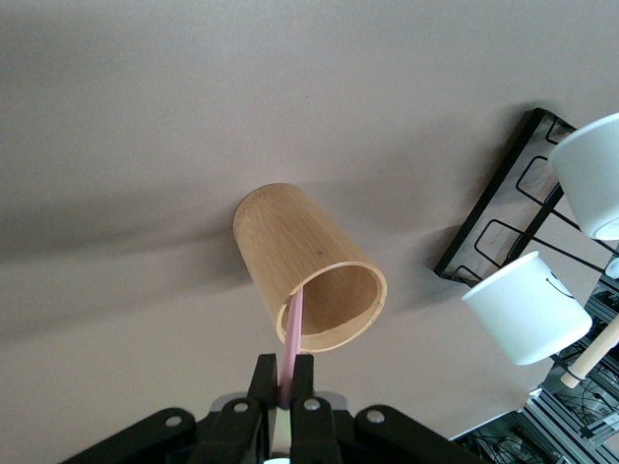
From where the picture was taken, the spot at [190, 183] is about 30.5 centimetres away.
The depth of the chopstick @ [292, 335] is 18.6 centimetres.
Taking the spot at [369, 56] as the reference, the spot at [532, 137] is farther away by 11.1 centimetres.
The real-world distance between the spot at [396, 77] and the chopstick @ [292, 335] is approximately 24.8 centimetres.
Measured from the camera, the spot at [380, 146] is 35.9 centimetres away.
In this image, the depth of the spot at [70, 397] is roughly 36.6 centimetres.
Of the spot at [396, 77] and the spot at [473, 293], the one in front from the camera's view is the spot at [396, 77].
